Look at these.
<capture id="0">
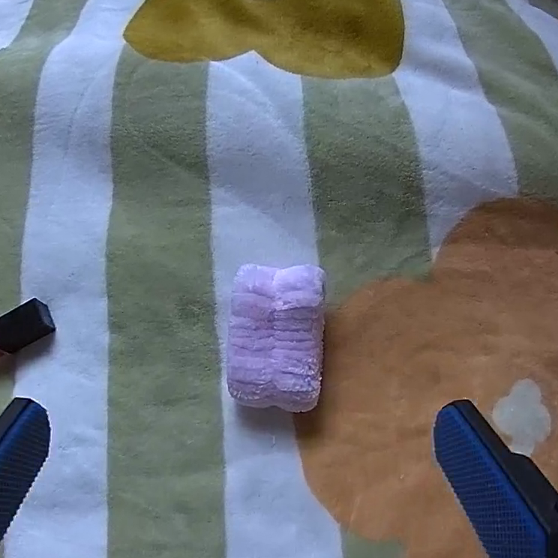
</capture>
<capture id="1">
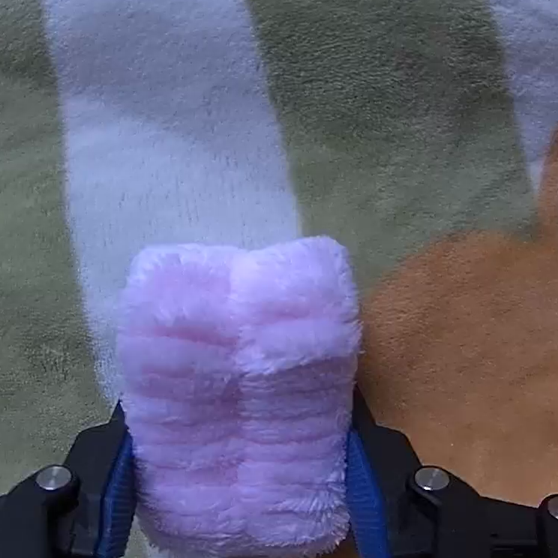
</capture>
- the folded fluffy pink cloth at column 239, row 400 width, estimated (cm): 5
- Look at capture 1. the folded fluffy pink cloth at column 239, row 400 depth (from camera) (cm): 9
